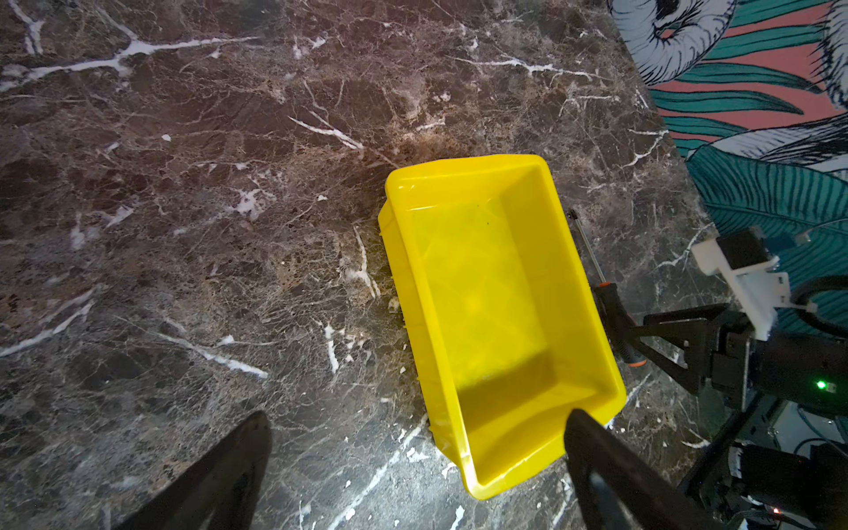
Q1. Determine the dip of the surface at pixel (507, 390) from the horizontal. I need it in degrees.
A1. 2

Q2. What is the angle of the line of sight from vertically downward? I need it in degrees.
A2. 25

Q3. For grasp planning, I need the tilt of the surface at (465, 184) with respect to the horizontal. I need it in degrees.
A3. 89

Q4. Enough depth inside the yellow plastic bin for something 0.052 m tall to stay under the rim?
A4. Yes

